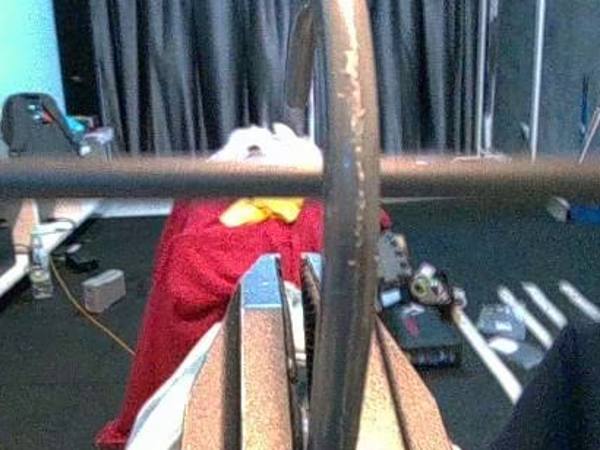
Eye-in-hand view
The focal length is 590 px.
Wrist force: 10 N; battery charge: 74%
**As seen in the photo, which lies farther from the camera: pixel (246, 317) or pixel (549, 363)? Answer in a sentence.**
In terms of distance to the camera, between pixel (246, 317) and pixel (549, 363) the larger belongs to pixel (549, 363).

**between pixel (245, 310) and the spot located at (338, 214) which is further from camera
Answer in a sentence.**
For pixel (245, 310) versus the spot located at (338, 214), the deeper object is pixel (245, 310).

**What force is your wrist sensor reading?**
10 N

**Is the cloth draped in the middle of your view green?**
No, it's red.

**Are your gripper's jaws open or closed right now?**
They look nearly closed, with only a narrow gap between them.

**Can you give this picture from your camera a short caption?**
Gripper facing a red-draped surface in a cluttered, curtained room

